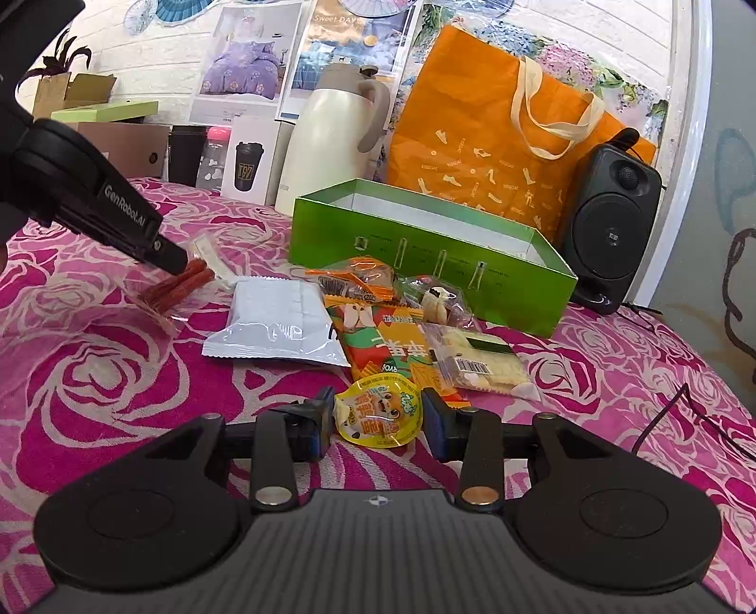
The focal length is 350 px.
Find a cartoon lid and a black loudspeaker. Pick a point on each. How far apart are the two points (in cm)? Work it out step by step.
Cartoon lid: at (378, 416), depth ≈ 13.3 cm
Black loudspeaker: at (609, 221), depth ≈ 38.4 cm
Offset across the image ≈ 34.2 cm
Depth offset = 38.4 − 13.3 = 25.1 cm
Distance = √(offset across the image² + depth offset²) = √(34.2² + 25.1²) = 42.4 cm
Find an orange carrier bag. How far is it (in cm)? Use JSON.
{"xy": [491, 137], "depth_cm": 46.6}
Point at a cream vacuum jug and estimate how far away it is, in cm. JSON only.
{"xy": [331, 142], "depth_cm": 46.5}
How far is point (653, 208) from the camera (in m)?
0.361
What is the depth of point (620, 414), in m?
0.220
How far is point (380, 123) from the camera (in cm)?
43.7
